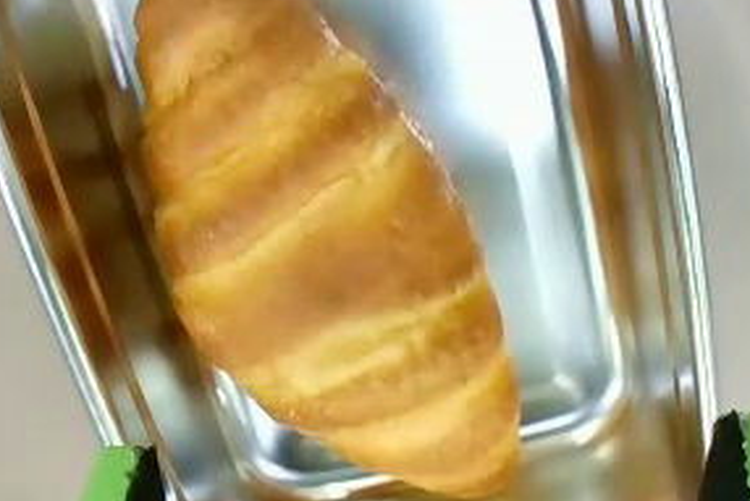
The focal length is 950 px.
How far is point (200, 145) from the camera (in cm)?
19.0
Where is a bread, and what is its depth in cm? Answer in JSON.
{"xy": [318, 247], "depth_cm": 18.8}
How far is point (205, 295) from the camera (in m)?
0.193
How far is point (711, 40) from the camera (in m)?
0.218
